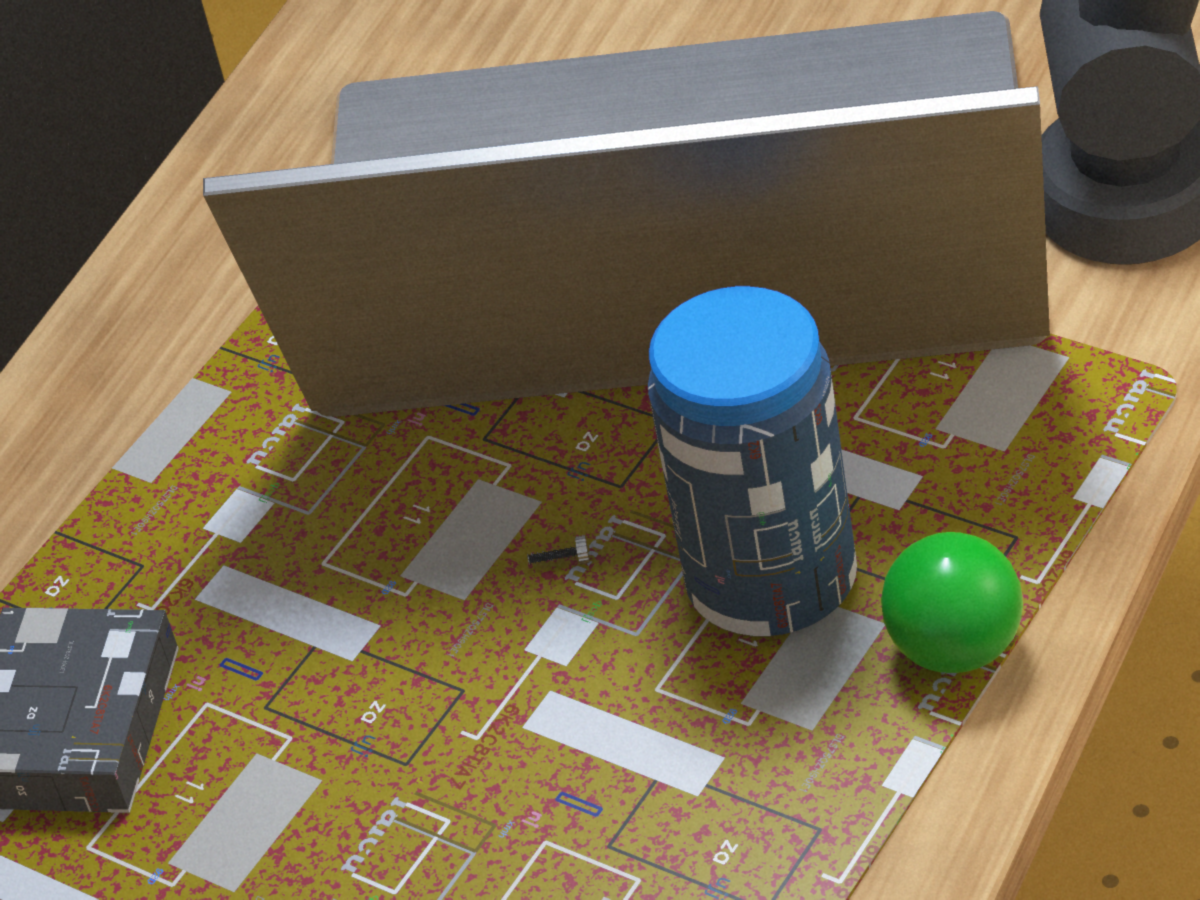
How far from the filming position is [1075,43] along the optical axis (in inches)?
58.68

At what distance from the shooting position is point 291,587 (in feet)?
4.886

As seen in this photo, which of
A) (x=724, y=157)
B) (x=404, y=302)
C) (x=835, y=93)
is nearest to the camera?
(x=724, y=157)

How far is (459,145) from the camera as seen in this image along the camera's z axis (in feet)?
5.445

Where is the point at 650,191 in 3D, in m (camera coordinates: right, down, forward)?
(0.020, -0.103, 1.384)

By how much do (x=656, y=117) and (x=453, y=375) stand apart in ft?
0.658

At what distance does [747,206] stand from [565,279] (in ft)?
0.306

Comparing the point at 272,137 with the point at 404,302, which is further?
the point at 272,137

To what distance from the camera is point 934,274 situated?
4.792 feet

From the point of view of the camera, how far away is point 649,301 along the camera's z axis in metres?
1.471

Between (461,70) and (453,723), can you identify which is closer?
(453,723)

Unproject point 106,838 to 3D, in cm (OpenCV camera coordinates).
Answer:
(-20.1, 15.8, 140.6)

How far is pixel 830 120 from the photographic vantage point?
134.4cm

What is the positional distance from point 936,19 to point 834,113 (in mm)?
345

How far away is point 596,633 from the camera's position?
1.445 meters

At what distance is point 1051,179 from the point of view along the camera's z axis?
1552 millimetres

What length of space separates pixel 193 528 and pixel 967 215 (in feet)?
1.214

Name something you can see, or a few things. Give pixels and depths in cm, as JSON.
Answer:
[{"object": "box", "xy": [79, 704], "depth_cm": 142.4}, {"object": "ball", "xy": [952, 602], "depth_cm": 136.3}]
